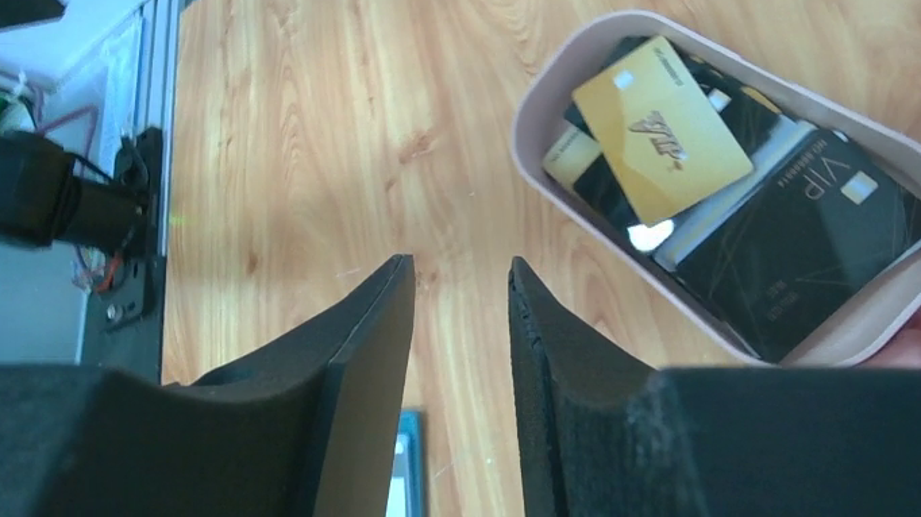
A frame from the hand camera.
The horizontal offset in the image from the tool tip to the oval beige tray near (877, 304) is sixteen centimetres right.
